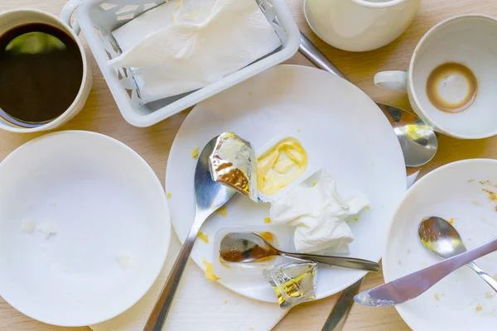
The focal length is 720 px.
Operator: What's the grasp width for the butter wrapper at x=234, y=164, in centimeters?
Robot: 4.0
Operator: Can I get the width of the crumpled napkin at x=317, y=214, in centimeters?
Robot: 7.1
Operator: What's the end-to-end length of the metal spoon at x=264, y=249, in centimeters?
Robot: 13.6
